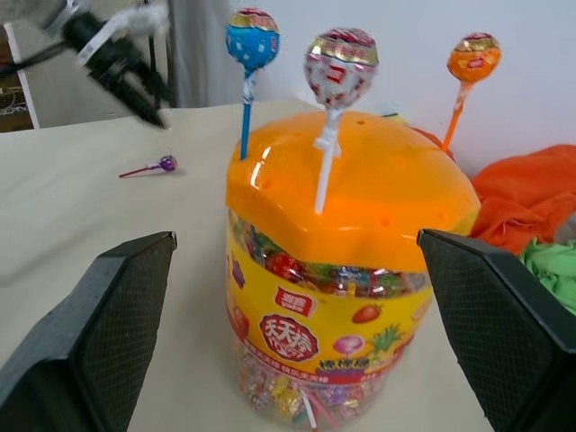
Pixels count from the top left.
camera depth of pixel [233, 40] (m): 0.162
depth to pixel [497, 198] (m): 0.458
distance camera to pixel [266, 51] (m): 0.161
deeper object, pixel [309, 321] vs pixel [510, 369]: pixel [309, 321]
measured depth of pixel [358, 202] (m): 0.158
